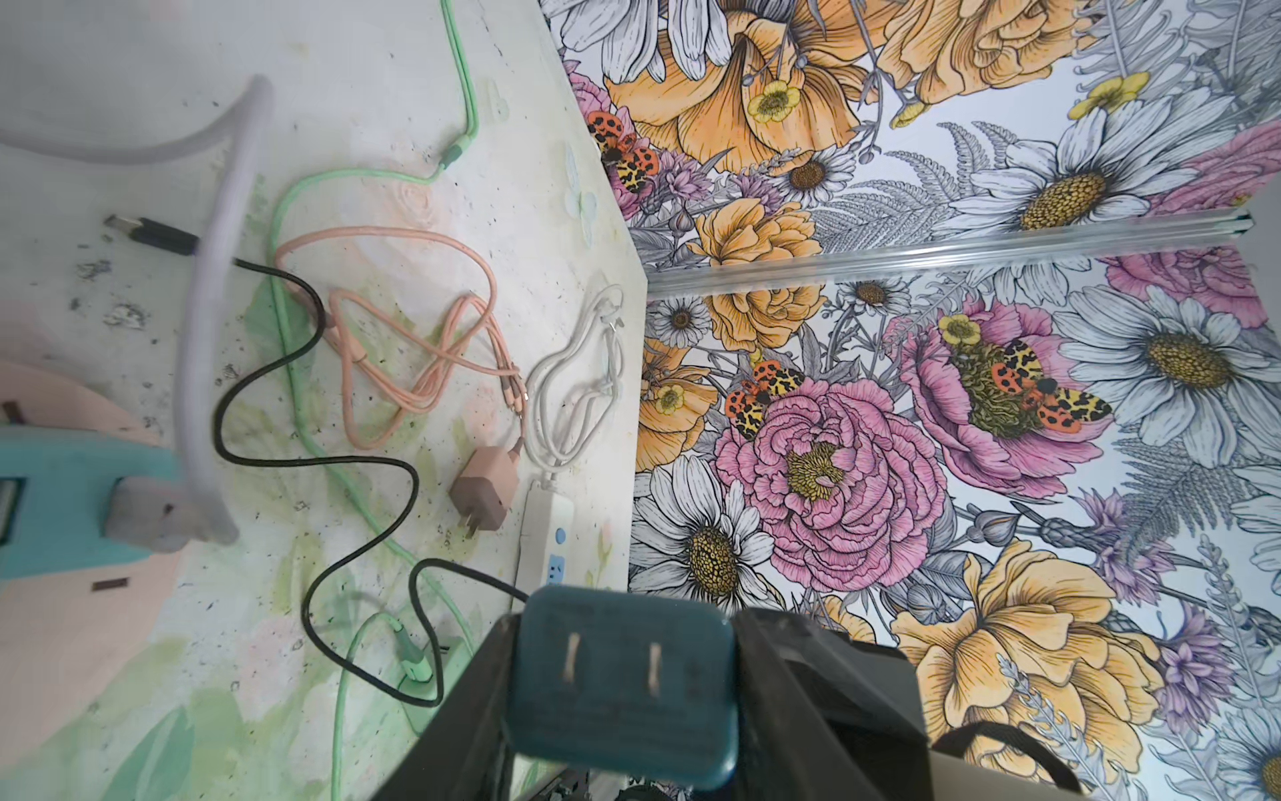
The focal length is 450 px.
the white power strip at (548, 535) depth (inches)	15.9
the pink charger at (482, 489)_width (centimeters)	4.3
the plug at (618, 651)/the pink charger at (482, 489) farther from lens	pink charger
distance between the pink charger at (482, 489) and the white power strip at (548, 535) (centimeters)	10.7
